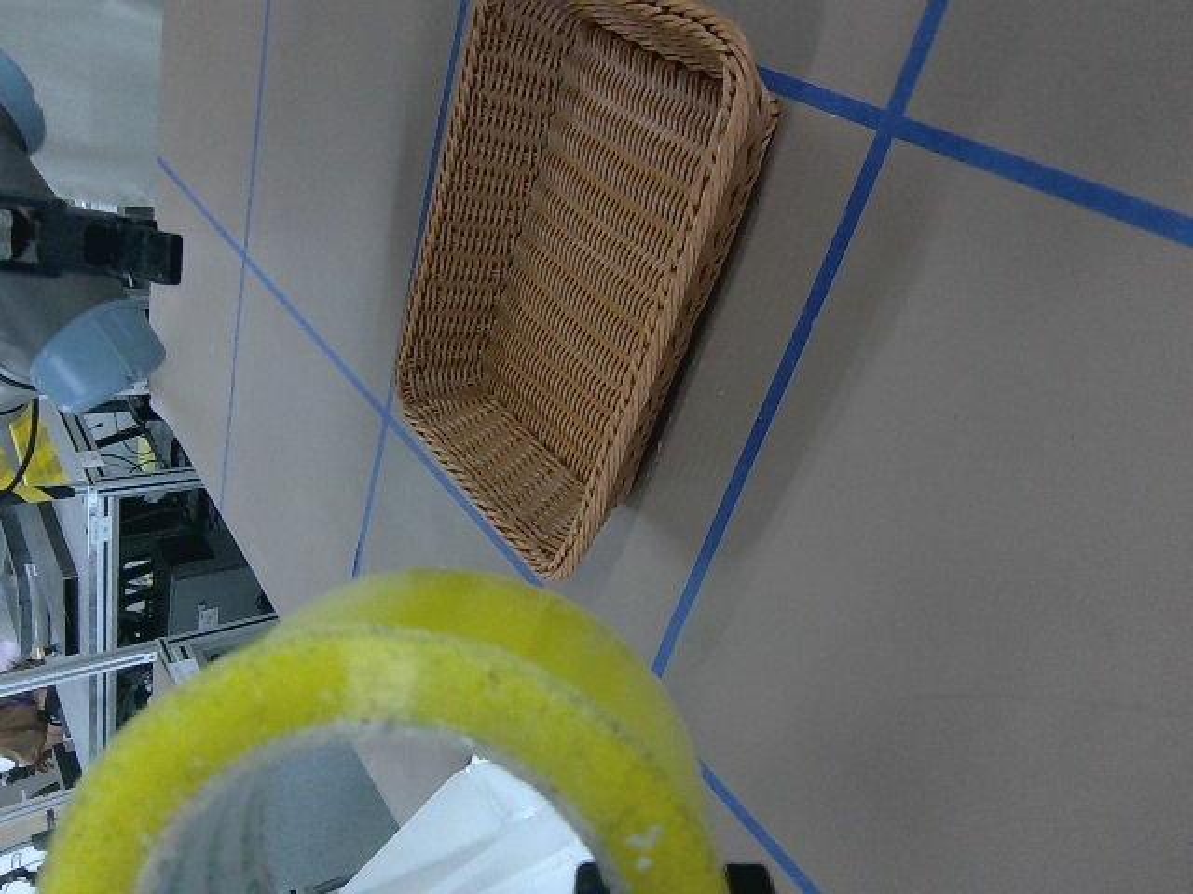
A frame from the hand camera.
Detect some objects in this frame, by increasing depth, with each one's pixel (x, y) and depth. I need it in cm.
- brown wicker basket: [601, 161]; 55.8 cm
- white paper: [485, 831]; 69.3 cm

